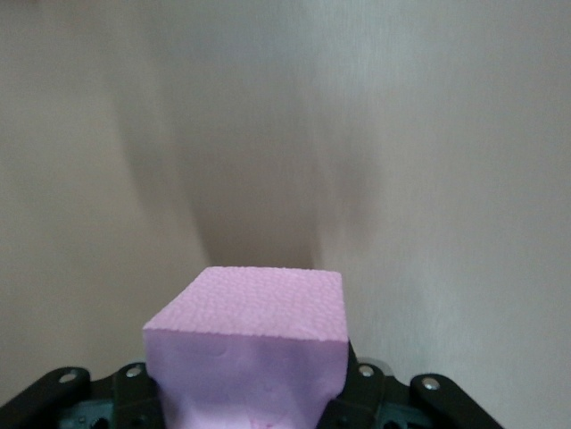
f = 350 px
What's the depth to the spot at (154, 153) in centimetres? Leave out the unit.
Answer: 20.8
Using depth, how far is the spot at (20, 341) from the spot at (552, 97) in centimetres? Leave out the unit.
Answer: 36.7
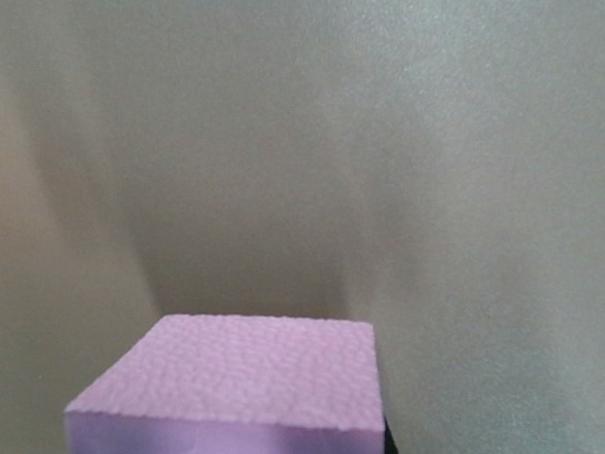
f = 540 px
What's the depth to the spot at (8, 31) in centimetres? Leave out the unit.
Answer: 20.1
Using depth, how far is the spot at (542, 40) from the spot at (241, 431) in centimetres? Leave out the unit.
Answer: 14.8
